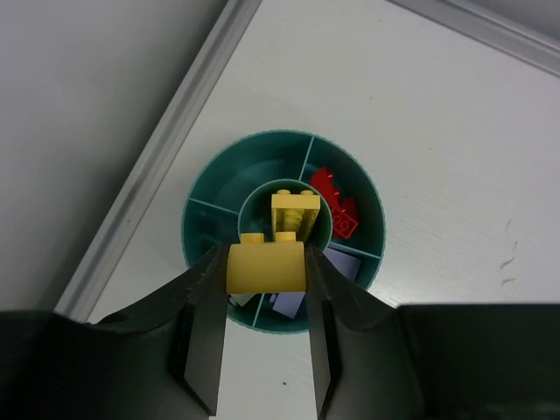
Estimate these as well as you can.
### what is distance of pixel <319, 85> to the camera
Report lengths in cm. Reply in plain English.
Around 36.4 cm.

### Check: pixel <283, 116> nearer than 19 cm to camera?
No.

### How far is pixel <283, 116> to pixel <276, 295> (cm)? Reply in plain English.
I get 18.5 cm.

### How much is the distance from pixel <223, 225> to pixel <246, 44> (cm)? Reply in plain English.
About 20.3 cm, straight-line.

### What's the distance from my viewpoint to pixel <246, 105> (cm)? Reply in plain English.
Roughly 35.9 cm from the viewpoint.

